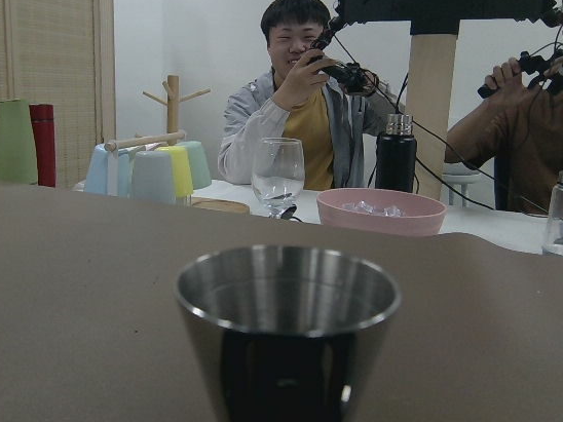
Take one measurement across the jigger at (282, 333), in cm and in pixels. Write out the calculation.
Actual size ≈ 8.3 cm
Edges: (188, 333), (384, 333)
Size in the image = 384 - 188 = 196 px
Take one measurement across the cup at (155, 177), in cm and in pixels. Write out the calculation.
Actual size ≈ 6.4 cm
Edges: (132, 177), (173, 177)
Size in the image = 173 - 132 = 41 px
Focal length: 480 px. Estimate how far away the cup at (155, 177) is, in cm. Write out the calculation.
Depth = focal length × actual size / size in the image = 480 × 6.4 / 41 = 74.9 cm
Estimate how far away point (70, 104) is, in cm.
186.0
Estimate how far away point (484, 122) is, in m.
1.421
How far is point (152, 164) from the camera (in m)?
0.744
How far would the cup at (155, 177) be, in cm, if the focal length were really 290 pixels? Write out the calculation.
Depth = focal length × actual size / size in the image = 290 × 6.4 / 41 = 45.3 cm
